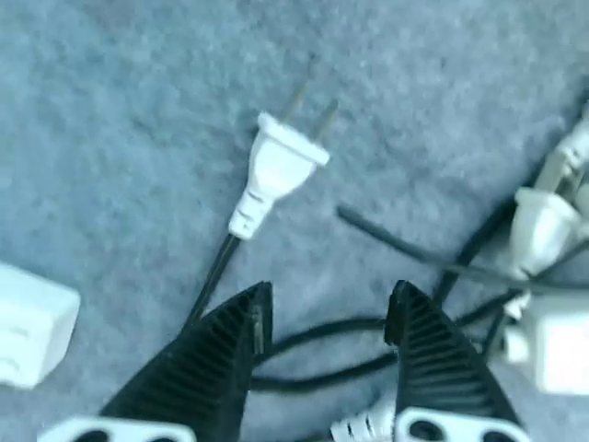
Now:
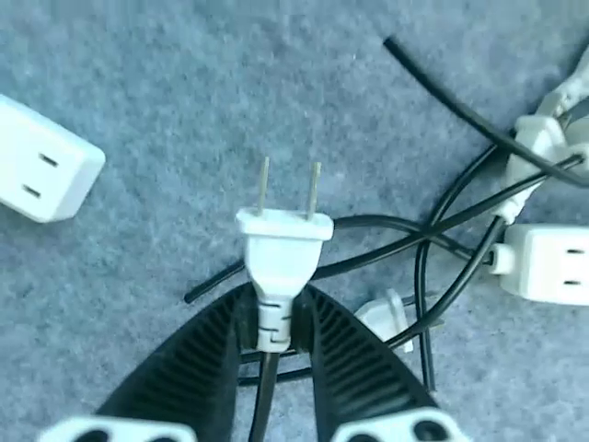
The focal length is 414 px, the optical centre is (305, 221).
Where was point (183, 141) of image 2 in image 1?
[154, 267]
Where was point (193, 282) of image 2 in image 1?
hidden
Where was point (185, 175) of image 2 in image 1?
[164, 301]
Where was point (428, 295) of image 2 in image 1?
hidden
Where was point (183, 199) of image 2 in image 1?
[166, 323]
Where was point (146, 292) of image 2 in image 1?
hidden
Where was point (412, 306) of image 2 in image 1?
hidden
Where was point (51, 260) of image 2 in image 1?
[54, 397]
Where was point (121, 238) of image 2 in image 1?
[114, 368]
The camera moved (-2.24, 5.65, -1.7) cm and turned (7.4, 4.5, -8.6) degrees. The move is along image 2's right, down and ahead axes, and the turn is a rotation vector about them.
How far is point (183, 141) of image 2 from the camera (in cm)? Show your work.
Same point in image 1: (154, 267)
Lens distortion: small
Corrected for the turn = (154, 267) rotated by (-7.4, -4.5, 8.6) degrees = (103, 297)
Parallax in y = 297 - 141 = 156 px
Pixels from centre = 297 - 221 = 76 px
Depth = (focal length · move down - pixels from centre · move ahead) / parallax = (414 · 5.65 - 76 · (-1.7)) / 156 = (2339.1 - (-129.2)) / 156 = 2468.3 / 156 = 15.8 cm
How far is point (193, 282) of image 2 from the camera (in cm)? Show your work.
Same point in image 1: hidden, so can't triangulate
Estimated depth ≈ 16.5 cm
